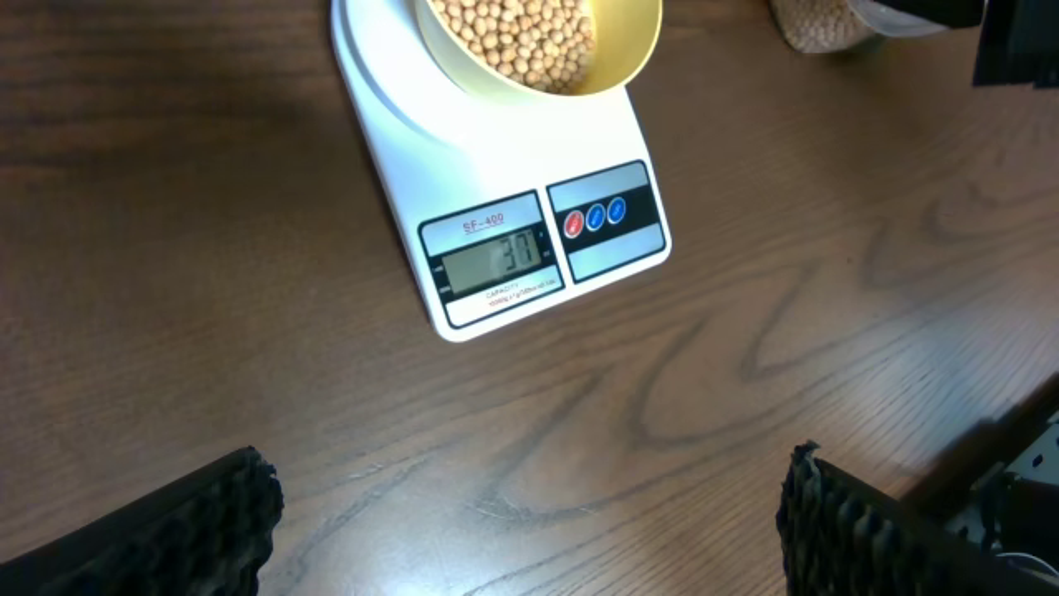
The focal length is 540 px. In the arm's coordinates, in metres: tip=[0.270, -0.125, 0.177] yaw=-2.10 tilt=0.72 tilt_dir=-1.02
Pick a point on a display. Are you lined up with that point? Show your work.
Display: pixel (480, 265)
Going straight down, the gripper lands at: (387, 421)
Offset right in the picture: about 0.039 m
Offset up in the picture: about 0.077 m
Picture right, in the arm's axes = (cos(yaw), sin(yaw)) = (cos(-2.10), sin(-2.10)) = (-0.505, -0.863)
Picture up, in the arm's axes = (-sin(yaw), cos(yaw)) = (0.863, -0.505)
Move = offset right * picture right + offset up * picture up = 0.039 * (-0.505, -0.863) + 0.077 * (0.863, -0.505) = (0.047, -0.073) m
Target = tip + move = (0.270, -0.125) + (0.047, -0.073) = (0.317, -0.198) m
Distance to move = sqrt(0.047^2 + (-0.073)^2) = 0.087 m
Lined up (within 0.02 m)? 0.087 >= 0.02, so no
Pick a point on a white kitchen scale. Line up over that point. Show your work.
White kitchen scale: pixel (520, 184)
Going straight down, the gripper lands at: (387, 421)
Offset right in the picture: about 0.058 m
Offset up in the picture: about 0.122 m
Picture right, in the arm's axes = (cos(yaw), sin(yaw)) = (cos(-2.10), sin(-2.10)) = (-0.505, -0.863)
Picture up, in the arm's axes = (-sin(yaw), cos(yaw)) = (0.863, -0.505)
Move = offset right * picture right + offset up * picture up = 0.058 * (-0.505, -0.863) + 0.122 * (0.863, -0.505) = (0.076, -0.112) m
Target = tip + move = (0.270, -0.125) + (0.076, -0.112) = (0.346, -0.237) m
Distance to move = sqrt(0.076^2 + (-0.112)^2) = 0.135 m
Lined up to begin with (within 0.02 m)? 0.135 >= 0.02, so no
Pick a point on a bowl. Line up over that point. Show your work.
Bowl: pixel (622, 40)
Going straight down, the gripper lands at: (387, 421)
Offset right in the picture: about 0.094 m
Offset up in the picture: about 0.187 m
Picture right, in the arm's axes = (cos(yaw), sin(yaw)) = (cos(-2.10), sin(-2.10)) = (-0.505, -0.863)
Picture up, in the arm's axes = (-sin(yaw), cos(yaw)) = (0.863, -0.505)
Move = offset right * picture right + offset up * picture up = 0.094 * (-0.505, -0.863) + 0.187 * (0.863, -0.505) = (0.114, -0.176) m
Target = tip + move = (0.270, -0.125) + (0.114, -0.176) = (0.384, -0.301) m
Distance to move = sqrt(0.114^2 + (-0.176)^2) = 0.210 m
Lined up to begin with (within 0.02 m)? 0.210 >= 0.02, so no
